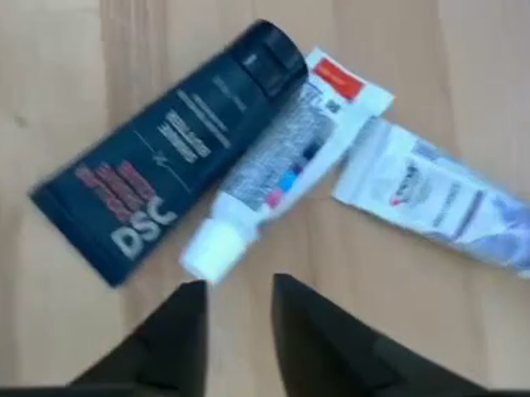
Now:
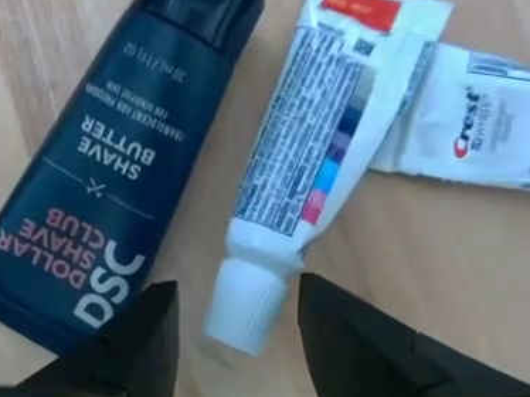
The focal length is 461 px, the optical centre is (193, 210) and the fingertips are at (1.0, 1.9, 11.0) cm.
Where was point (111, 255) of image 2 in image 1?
[153, 207]
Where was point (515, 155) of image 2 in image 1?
[426, 213]
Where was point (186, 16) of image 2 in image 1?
[257, 71]
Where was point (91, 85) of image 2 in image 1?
[181, 91]
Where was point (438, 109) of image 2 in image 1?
[388, 171]
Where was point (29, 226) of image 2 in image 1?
[105, 168]
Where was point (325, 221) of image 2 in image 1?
[280, 210]
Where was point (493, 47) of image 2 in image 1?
[428, 136]
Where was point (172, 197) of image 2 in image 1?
[206, 182]
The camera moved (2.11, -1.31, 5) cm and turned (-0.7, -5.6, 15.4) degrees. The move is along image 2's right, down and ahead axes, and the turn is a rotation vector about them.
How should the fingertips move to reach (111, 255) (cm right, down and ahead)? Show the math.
Same point in image 1: (153, 207)
Lens distortion: small
With the camera's turn undone = (153, 207) rotated by (0.7, 5.6, -15.4) degrees = (198, 206)
Disparity in x = 198 - 111 = 87 px
Pixels from centre = 198 - 193 = 5 px
Depth = (focal length * move right - pixels from centre * move ahead) / disparity = (461 * 2.11 - 5 * 5) / 87 = (972.71 - 25) / 87 = 947.71 / 87 = 10.9 cm
Right of the camera = (x - centre x) * depth / focal length = (111 - 193) * 10.9 / 461 = -1.9 cm
Down from the camera = (y - centre y) * depth / focal length = (255 - 210) * 10.9 / 461 = 1.1 cm
From the fingertips = (right, down, depth) - fingertips = (-1.9, 1.1, 10.9) - (1.0, 1.9, 11.0) = (-2.9, -0.8, -0.1) cm
If I closed now, would that point be between the fingertips? maybe
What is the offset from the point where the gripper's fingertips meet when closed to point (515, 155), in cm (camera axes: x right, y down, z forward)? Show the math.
Same point in image 1: (426, 213)
Lens distortion: small
With the camera's turn undone = (426, 213) rotated by (0.7, 5.6, -15.4) degrees = (476, 136)
Disparity in x = 476 - 515 = -39 px
Pixels from centre = 476 - 193 = 283 px
Depth = (focal length * move right - pixels from centre * move ahead) / disparity = (461 * 2.11 - 283 * 5) / (-39) = (972.71 - 1415) / (-39) = -442.29 / (-39) = 11.3 cm
Right of the camera = (x - centre x) * depth / focal length = (515 - 193) * 11.3 / 461 = 7.9 cm
Down from the camera = (y - centre y) * depth / focal length = (155 - 210) * 11.3 / 461 = -1.3 cm
From the fingertips = (right, down, depth) - fingertips = (7.9, -1.3, 11.3) - (1.0, 1.9, 11.0) = (6.9, -3.2, 0.3) cm
If I closed now, would that point be between the fingertips? no
